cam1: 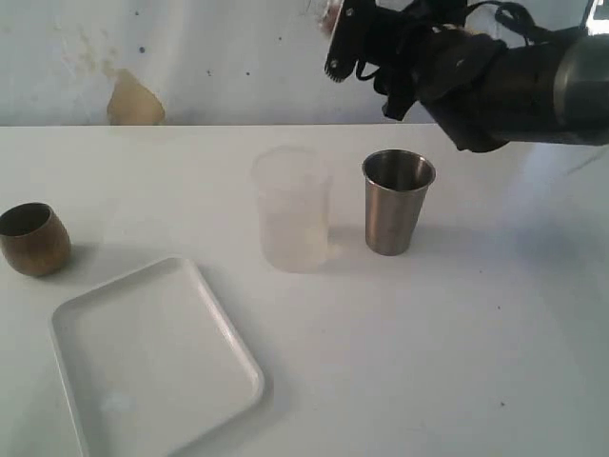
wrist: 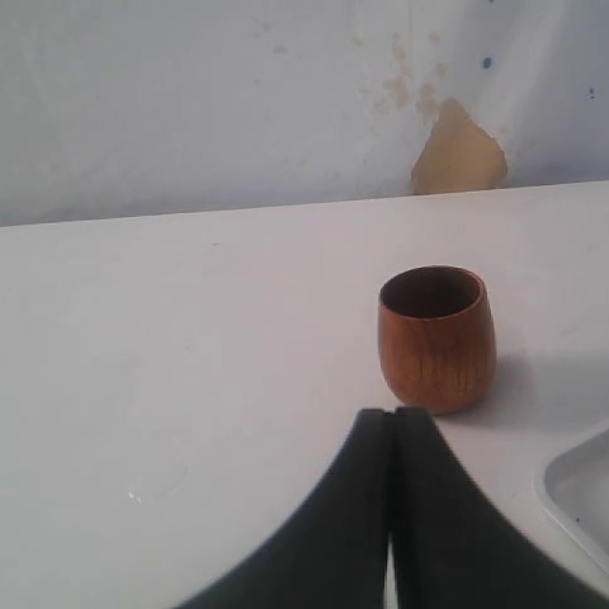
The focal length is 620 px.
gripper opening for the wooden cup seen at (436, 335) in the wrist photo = 72 mm
